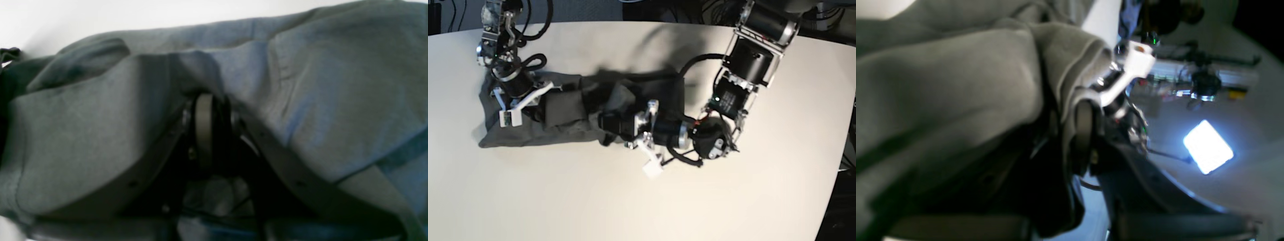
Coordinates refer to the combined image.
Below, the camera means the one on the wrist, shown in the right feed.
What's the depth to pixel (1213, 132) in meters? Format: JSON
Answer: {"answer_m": 1.08}
